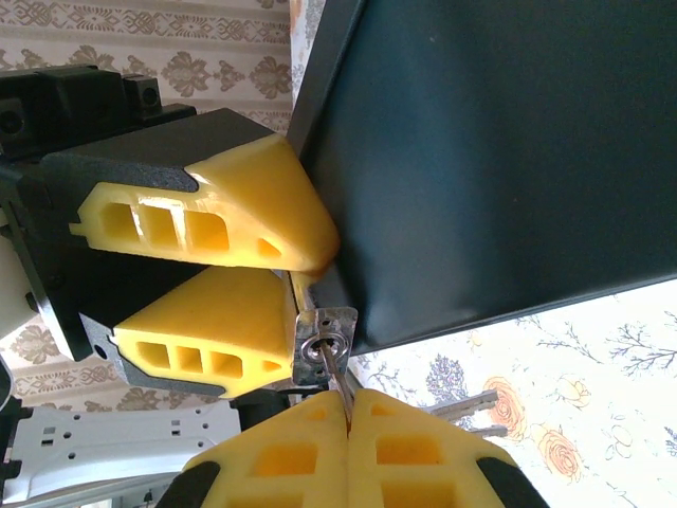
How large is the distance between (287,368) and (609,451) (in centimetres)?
15.6

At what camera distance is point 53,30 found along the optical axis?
23.11 inches

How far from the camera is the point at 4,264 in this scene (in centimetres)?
12.6

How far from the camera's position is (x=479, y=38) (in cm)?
6.4

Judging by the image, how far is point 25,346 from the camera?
0.653 metres

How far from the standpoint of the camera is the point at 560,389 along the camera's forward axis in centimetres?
20.2

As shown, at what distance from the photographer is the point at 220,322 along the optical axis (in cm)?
12.5

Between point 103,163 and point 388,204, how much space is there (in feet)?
0.218

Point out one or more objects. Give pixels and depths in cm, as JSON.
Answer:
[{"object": "key", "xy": [339, 379], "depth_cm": 9.5}]

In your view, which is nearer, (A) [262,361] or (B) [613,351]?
(A) [262,361]

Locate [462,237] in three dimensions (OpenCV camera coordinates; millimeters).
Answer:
(19, -3, 65)

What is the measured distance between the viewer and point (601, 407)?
0.596 ft

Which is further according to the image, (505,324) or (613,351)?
(505,324)

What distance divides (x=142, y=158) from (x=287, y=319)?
0.059 m

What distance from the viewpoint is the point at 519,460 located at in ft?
0.769

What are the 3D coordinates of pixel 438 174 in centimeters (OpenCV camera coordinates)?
(1.6, -1.3, 6.8)

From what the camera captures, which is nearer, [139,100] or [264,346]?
[264,346]

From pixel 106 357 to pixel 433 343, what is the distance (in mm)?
233
